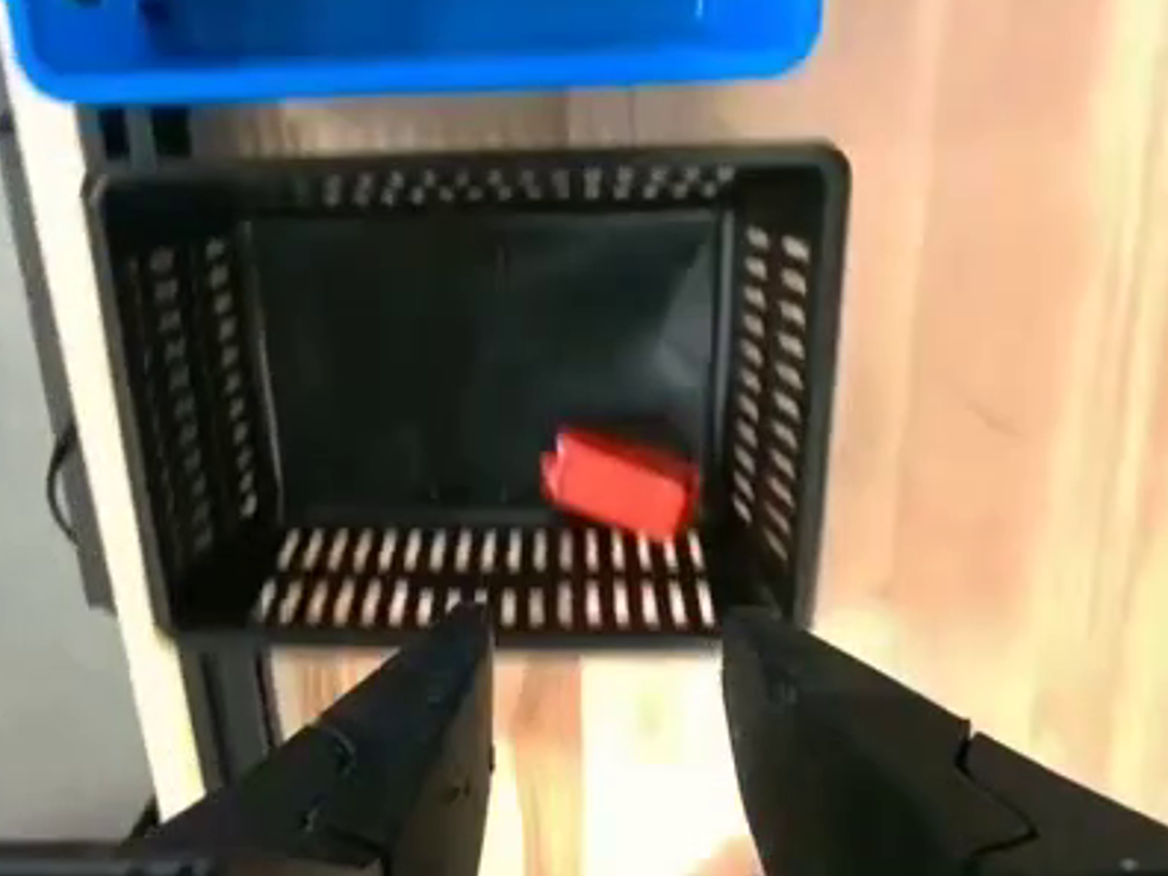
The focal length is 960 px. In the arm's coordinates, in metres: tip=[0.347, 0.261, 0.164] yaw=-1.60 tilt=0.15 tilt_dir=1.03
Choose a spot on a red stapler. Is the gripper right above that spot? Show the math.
Red stapler: at (617, 476)
Spot straight below the gripper: (645, 418)
Offset right in the image ≈ -0.007 m
Offset up in the image ≈ -0.011 m
Image right, in the arm's axes = (cos(yaw), sin(yaw)) = (cos(-1.60), sin(-1.60)) = (-0.029, -1.000)
Image up, in the arm's axes = (-sin(yaw), cos(yaw)) = (1.000, -0.029)
Move = offset right · image right + offset up · image up = -0.007 · (-0.029, -1.000) + (-0.011) · (1.000, -0.029) = (-0.011, 0.007) m
New position = tip + move = (0.347, 0.261) + (-0.011, 0.007) = (0.336, 0.268) m
Length of the move = √((-0.011)² + 0.007²) = 0.013 m
Lined up (within 0.02 m)? 0.013 < 0.02, so yes
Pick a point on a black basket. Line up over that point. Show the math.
Black basket: at (172, 405)
Spot straight below the gripper: (645, 418)
Offset right in the image ≈ -0.109 m
Offset up in the image ≈ 0.010 m
Image right, in the arm's axes = (cos(yaw), sin(yaw)) = (cos(-1.60), sin(-1.60)) = (-0.029, -1.000)
Image up, in the arm's axes = (-sin(yaw), cos(yaw)) = (1.000, -0.029)
Move = offset right · image right + offset up · image up = -0.109 · (-0.029, -1.000) + 0.010 · (1.000, -0.029) = (0.013, 0.109) m
New position = tip + move = (0.347, 0.261) + (0.013, 0.109) = (0.360, 0.370) m
Length of the move = √(0.013² + 0.109²) = 0.110 m
Lined up to begin with (within 0.02 m)? 0.110 ≥ 0.02, so no
